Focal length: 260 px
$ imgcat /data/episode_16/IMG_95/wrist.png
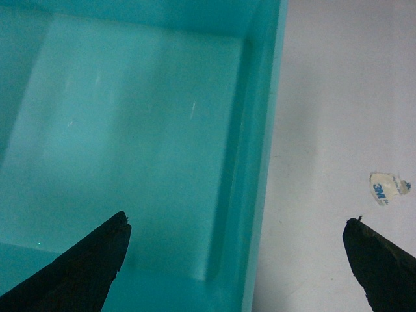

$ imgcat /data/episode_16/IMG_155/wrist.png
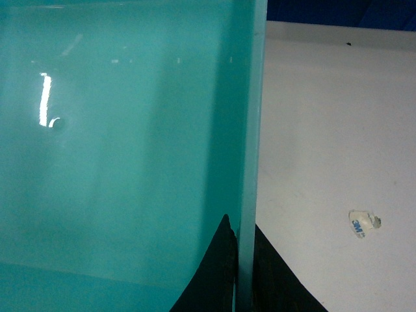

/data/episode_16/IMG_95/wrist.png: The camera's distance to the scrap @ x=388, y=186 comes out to 21.9 cm.
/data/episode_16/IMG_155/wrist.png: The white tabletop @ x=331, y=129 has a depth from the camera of 30.3 cm.
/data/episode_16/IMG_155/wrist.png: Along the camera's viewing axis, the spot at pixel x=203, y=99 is 18.5 cm out.
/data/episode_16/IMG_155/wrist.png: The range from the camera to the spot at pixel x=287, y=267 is 7.2 cm.
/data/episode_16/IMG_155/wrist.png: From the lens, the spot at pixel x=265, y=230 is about 26.4 cm away.
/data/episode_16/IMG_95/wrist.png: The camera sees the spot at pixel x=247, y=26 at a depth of 23.6 cm.
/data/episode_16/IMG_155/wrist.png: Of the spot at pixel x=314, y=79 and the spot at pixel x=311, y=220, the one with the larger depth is the spot at pixel x=314, y=79.
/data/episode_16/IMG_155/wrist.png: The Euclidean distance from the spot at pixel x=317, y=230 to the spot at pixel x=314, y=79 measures 18.8 cm.
